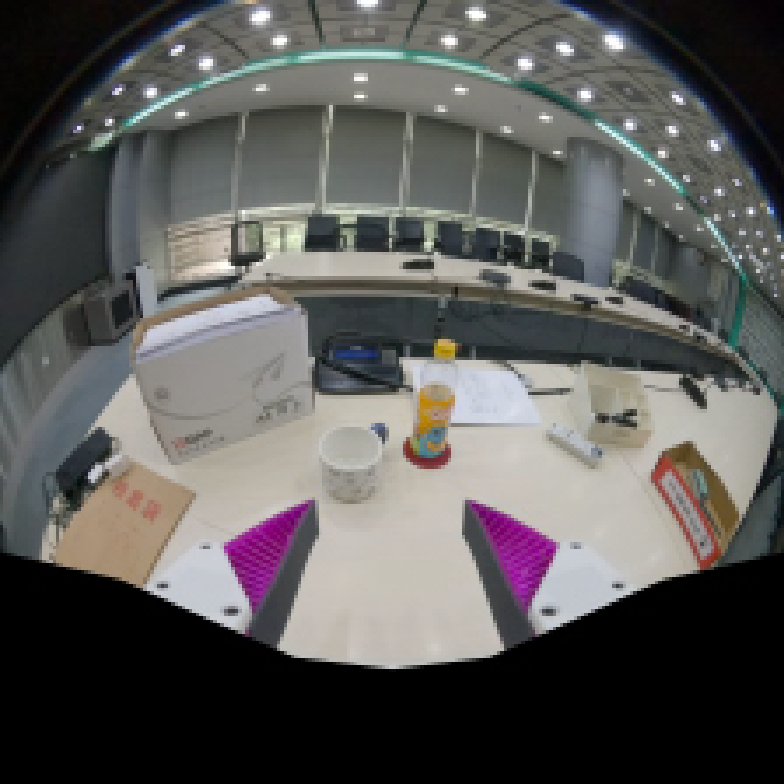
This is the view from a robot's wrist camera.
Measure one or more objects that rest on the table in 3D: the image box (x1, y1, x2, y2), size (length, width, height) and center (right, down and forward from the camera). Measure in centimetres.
white cup: [318, 427, 382, 504], [9.7, 9.5, 8.1], [-6.4, 11.4, 45.7] cm

